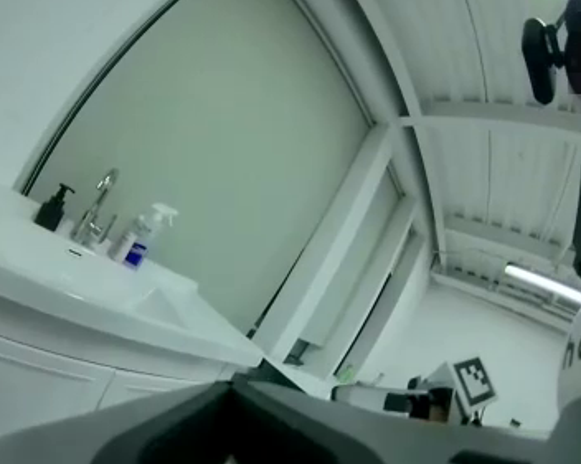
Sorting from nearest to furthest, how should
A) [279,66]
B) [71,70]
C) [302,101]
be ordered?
[71,70] → [279,66] → [302,101]

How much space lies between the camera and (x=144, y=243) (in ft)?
2.368

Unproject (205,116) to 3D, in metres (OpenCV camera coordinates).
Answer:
(-0.368, -0.543, 1.060)

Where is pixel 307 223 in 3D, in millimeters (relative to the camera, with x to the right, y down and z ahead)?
(121, -58, 1767)

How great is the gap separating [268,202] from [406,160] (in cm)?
157.9

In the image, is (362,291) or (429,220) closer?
(362,291)

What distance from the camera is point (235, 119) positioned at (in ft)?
3.860

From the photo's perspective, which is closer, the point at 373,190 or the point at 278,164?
the point at 278,164

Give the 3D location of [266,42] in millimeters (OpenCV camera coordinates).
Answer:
(-82, -1030, 1203)

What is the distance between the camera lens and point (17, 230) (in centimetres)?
41.7

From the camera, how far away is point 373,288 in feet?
8.082

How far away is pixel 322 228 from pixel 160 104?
4.263 ft

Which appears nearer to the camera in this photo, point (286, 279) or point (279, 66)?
point (279, 66)

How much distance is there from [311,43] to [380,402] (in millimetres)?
1824

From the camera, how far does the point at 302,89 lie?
4.792 ft

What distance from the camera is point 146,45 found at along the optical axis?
0.793 meters

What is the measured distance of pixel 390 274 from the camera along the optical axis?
317.8 cm

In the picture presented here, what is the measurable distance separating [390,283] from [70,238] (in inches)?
128.93

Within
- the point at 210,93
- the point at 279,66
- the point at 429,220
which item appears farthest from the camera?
the point at 429,220

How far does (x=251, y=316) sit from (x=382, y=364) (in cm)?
276.1

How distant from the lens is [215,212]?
121.4cm

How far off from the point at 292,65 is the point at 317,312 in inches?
73.02

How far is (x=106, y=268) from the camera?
2.039ft
